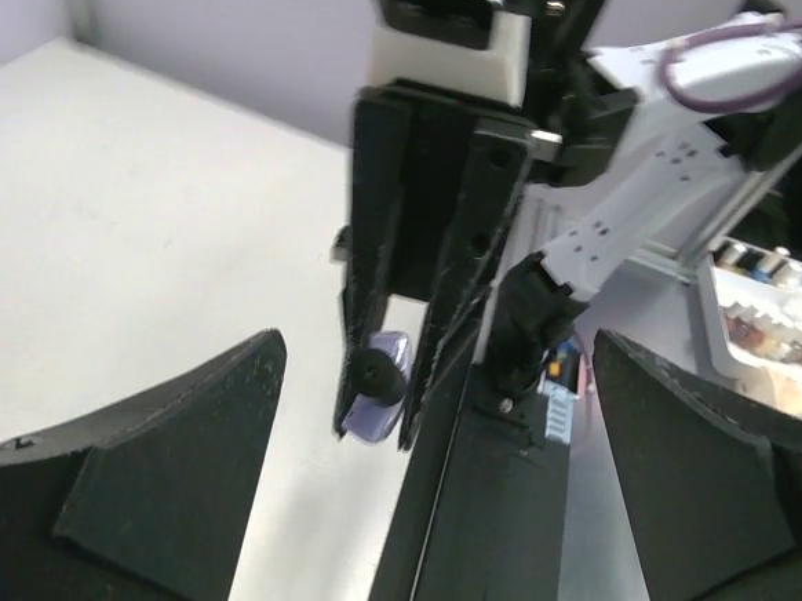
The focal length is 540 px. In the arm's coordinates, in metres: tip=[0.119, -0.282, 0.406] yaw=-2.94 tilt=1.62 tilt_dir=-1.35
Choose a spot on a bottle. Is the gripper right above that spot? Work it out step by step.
Bottle: pixel (369, 422)
Spot straight below the gripper: below the image
Error right in the image ≈ -0.009 m
Error up in the image ≈ 0.004 m
Image right, in the arm's axes = (cos(yaw), sin(yaw)) = (cos(-2.94), sin(-2.94)) = (-0.980, -0.200)
Image up, in the arm's axes = (-sin(yaw), cos(yaw)) = (0.200, -0.980)
Move = error right · image right + error up · image up = -0.009 · (-0.980, -0.200) + 0.004 · (0.200, -0.980) = (0.010, -0.002) m
Target = tip + move = (0.119, -0.282) + (0.010, -0.002) = (0.129, -0.284) m
Distance to move = √(0.010² + (-0.002)²) = 0.010 m
Lined up (within 0.02 m)? 0.010 < 0.02, so yes
